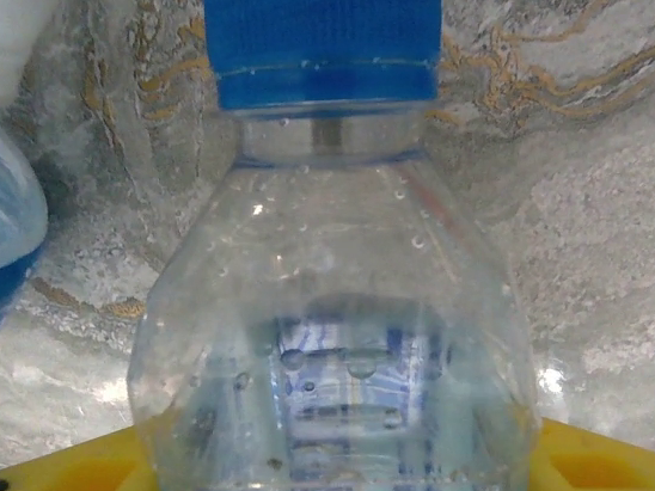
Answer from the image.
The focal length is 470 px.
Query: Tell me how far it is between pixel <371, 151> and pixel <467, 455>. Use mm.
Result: 52
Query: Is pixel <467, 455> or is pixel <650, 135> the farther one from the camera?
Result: pixel <650, 135>
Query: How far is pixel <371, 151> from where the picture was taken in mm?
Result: 84
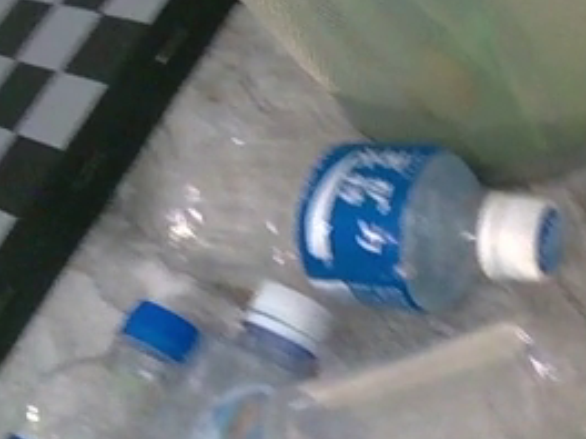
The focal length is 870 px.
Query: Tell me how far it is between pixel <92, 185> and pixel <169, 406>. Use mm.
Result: 169
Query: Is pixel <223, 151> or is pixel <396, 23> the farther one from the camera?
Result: pixel <223, 151>
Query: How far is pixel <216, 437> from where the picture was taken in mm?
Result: 314
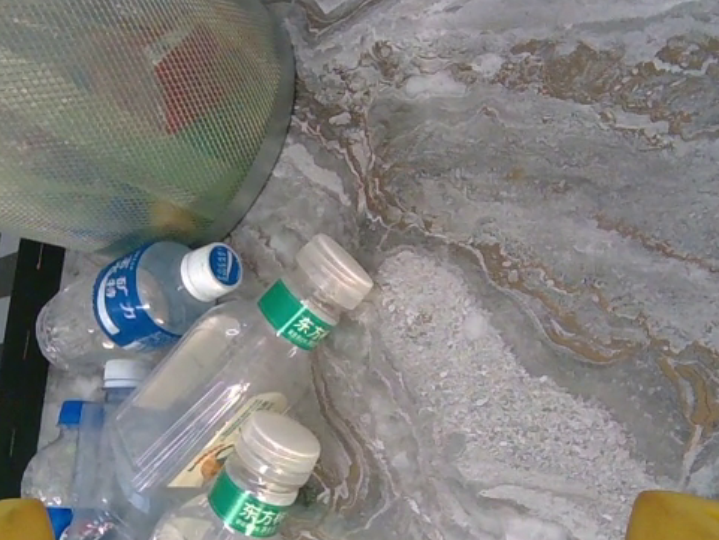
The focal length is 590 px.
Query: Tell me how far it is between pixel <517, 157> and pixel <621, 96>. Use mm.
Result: 49
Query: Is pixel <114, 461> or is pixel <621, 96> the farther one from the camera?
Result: pixel <114, 461>
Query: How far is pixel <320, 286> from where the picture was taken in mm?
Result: 286
